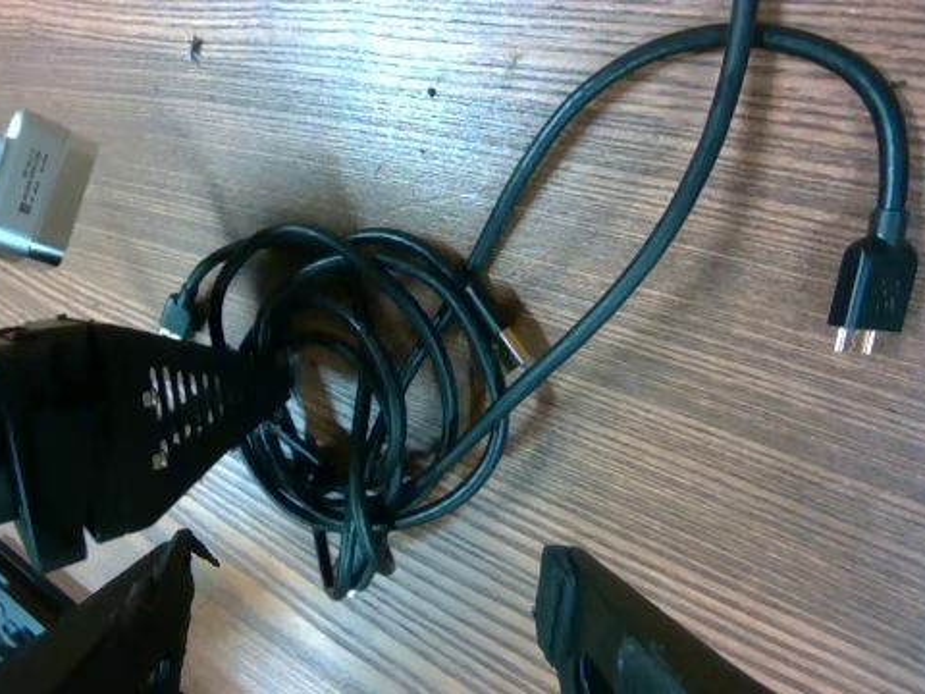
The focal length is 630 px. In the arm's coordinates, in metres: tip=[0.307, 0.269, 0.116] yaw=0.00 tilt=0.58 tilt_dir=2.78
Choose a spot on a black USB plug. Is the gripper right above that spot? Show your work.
Black USB plug: pixel (877, 261)
Spot straight below the gripper: (582, 378)
Gap right in the picture ≈ 0.067 m
Gap up in the picture ≈ 0.043 m
Picture right, in the arm's axes = (cos(yaw), sin(yaw)) = (cos(0.00), sin(0.00)) = (1.000, 0.000)
Picture up, in the arm's axes = (-sin(yaw), cos(yaw)) = (0.000, 1.000)
Move = gap right · picture right + gap up · picture up = 0.067 · (1.000, 0.000) + 0.043 · (0.000, 1.000) = (0.067, 0.043) m
Target = tip + move = (0.307, 0.269) + (0.067, 0.043) = (0.374, 0.312) m
Length of the move = √(0.067² + 0.043²) = 0.080 m
Lined up (within 0.02 m)? 0.080 ≥ 0.02, so no
